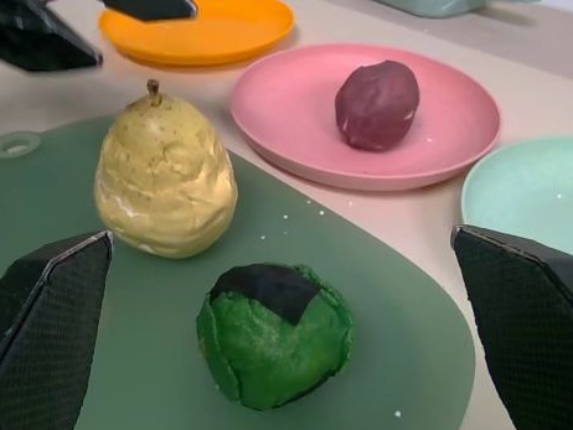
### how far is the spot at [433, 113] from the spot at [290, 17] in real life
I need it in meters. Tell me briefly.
As the crow flies, the spot at [290, 17] to the spot at [433, 113] is 0.203 meters.

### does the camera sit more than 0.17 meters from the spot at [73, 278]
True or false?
false

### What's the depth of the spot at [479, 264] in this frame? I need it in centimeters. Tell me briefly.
Relative to the camera, the spot at [479, 264] sits at a depth of 9.3 centimeters.

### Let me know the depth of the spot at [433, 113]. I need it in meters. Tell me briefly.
The distance between the lens and the spot at [433, 113] is 0.379 meters.

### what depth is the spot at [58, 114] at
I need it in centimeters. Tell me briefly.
From where the picture was taken, the spot at [58, 114] is about 36.4 centimeters away.

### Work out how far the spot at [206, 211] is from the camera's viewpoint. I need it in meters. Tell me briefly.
The camera sees the spot at [206, 211] at a depth of 0.229 meters.

